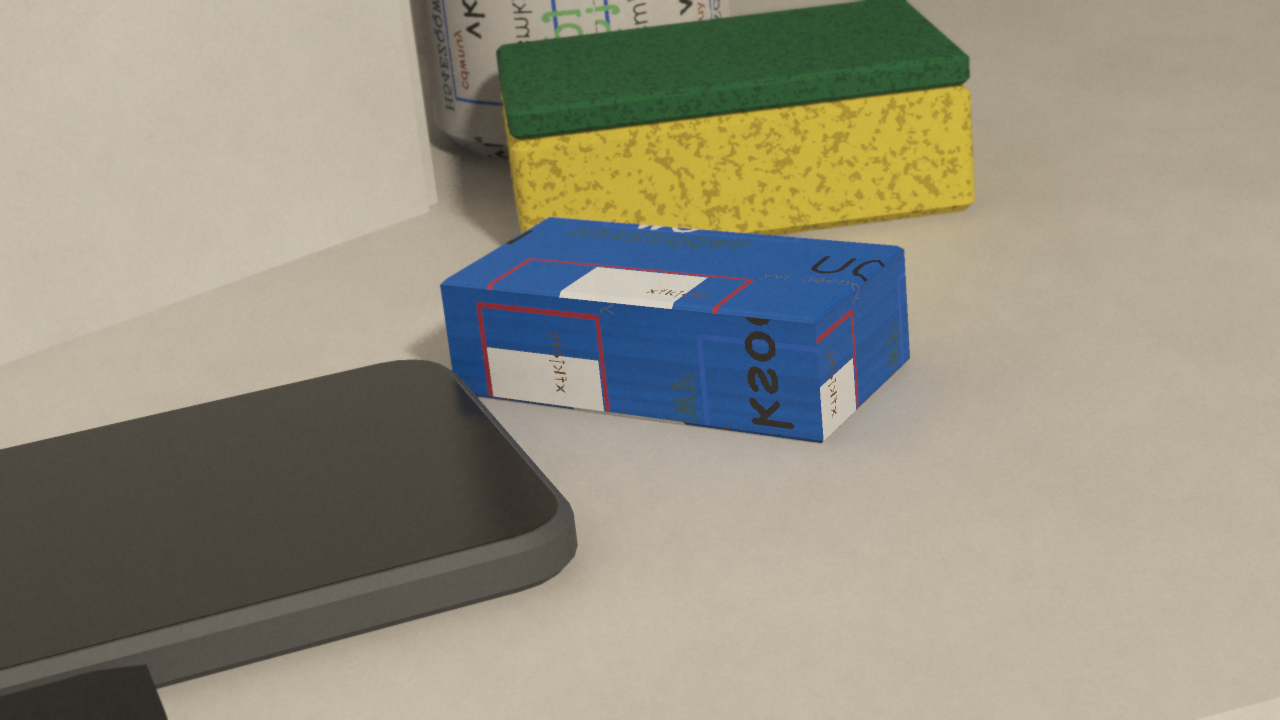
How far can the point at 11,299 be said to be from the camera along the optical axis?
0.380 metres

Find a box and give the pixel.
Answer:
[681, 325]

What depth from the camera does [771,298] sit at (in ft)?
1.031

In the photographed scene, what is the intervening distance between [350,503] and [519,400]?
0.055 m

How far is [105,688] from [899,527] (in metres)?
0.109

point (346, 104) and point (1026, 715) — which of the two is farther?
point (346, 104)

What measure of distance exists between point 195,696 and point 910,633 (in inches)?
3.57

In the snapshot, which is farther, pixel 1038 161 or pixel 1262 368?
pixel 1038 161

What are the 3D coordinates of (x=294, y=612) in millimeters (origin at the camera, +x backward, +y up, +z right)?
(-265, -33, -45)

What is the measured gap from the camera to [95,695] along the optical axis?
0.778 ft

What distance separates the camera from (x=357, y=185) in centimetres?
42.9

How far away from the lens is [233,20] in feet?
1.314

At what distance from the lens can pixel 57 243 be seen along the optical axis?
0.384 meters

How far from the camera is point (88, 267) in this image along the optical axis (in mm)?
390

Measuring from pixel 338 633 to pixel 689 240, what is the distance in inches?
4.13

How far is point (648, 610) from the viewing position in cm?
27.0

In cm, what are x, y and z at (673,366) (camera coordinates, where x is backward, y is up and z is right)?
(-32.1, -0.1, 0.5)

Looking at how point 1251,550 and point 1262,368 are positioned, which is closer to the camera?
point 1251,550
